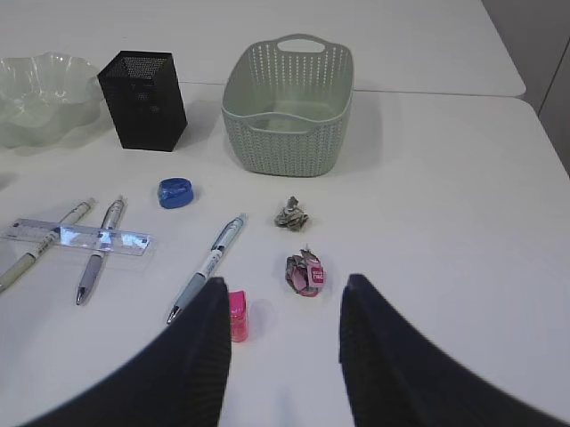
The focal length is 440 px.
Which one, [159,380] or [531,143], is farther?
[531,143]

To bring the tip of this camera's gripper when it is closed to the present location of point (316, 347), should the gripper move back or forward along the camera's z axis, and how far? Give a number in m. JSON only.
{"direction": "forward", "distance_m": 0.262}

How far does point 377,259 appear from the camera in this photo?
453 millimetres

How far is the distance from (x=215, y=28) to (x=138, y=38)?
6.10 inches

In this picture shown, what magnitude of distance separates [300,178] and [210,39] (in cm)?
45.9

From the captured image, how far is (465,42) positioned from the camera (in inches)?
32.35

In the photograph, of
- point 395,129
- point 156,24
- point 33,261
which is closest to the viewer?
point 33,261

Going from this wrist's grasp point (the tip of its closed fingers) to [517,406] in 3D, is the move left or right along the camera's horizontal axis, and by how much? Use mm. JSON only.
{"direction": "right", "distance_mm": 34}

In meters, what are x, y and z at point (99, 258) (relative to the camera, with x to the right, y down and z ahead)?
(-0.193, 0.064, 0.454)

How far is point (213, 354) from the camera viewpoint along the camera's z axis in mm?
95

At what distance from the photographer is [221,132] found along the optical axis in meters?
0.63

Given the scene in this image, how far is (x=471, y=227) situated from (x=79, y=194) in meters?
0.46

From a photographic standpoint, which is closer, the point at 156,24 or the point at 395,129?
the point at 395,129

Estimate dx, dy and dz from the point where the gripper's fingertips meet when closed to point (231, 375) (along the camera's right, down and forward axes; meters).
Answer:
(-0.045, 0.125, 0.247)

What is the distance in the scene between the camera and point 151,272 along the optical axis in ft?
1.47

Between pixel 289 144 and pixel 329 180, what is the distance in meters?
0.08

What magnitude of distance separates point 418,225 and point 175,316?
0.897 feet

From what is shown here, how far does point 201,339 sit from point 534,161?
58.6cm

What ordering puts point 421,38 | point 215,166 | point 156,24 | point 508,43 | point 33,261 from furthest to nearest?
point 508,43, point 156,24, point 421,38, point 215,166, point 33,261

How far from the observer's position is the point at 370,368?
0.289 ft

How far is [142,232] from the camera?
490 millimetres

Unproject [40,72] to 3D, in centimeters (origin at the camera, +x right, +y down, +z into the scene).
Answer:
(-39.6, -20.0, 71.0)

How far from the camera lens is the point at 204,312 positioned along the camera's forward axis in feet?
0.31

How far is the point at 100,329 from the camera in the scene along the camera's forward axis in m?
0.40

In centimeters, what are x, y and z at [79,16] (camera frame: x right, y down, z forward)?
(-45.5, -39.7, 96.9)

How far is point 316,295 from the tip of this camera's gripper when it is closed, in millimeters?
311
